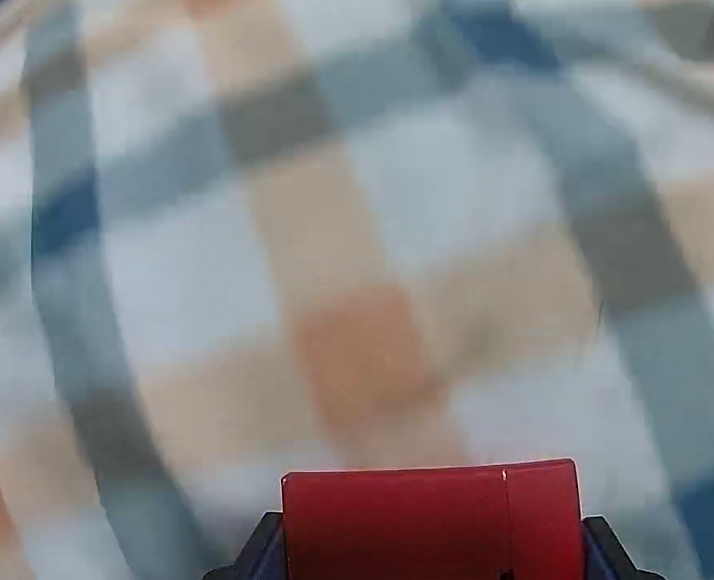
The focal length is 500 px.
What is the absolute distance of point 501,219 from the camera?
0.398 feet

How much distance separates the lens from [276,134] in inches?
5.44

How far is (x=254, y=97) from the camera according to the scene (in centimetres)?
14.3

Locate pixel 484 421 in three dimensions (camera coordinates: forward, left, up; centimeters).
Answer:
(11.1, -3.0, -3.0)

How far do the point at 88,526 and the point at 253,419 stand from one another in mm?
66

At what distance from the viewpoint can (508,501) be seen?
3.57 inches

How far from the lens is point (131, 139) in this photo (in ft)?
0.485

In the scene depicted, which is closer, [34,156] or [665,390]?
[665,390]

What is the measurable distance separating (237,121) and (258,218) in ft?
0.112

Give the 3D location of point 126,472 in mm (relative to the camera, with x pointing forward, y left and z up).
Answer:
(123, 66, -47)

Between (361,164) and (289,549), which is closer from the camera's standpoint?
(289,549)

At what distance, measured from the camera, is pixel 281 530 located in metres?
0.096

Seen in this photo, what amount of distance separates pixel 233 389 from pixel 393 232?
56 mm

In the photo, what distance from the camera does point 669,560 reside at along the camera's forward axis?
93 mm

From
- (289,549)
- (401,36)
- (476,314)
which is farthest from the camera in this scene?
(401,36)

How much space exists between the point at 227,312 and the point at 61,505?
3.21 inches

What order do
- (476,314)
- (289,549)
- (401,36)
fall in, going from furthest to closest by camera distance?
(401,36)
(476,314)
(289,549)

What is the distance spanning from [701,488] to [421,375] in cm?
7.9

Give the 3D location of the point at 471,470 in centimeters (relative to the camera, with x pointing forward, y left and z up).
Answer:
(9.6, -2.3, -3.7)

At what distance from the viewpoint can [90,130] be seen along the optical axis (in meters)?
0.153

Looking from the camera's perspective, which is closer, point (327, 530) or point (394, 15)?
point (327, 530)

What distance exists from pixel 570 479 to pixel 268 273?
8.8cm

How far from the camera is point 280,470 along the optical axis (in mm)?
116
